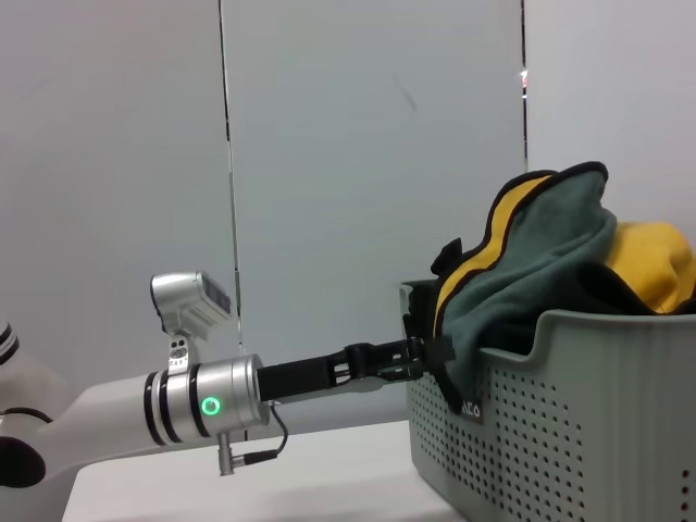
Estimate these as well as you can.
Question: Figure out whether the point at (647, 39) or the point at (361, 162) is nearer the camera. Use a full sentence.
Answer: The point at (361, 162) and the point at (647, 39) differ in depth, and the closer of them is the point at (647, 39).

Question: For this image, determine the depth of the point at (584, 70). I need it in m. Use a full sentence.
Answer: From the lens, the point at (584, 70) is about 0.763 m away.

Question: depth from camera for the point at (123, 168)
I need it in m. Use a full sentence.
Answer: Relative to the camera, the point at (123, 168) sits at a depth of 0.732 m.

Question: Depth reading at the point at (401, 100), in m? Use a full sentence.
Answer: From the lens, the point at (401, 100) is about 0.822 m away.

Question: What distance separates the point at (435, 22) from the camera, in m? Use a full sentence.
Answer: Relative to the camera, the point at (435, 22) sits at a depth of 0.820 m.

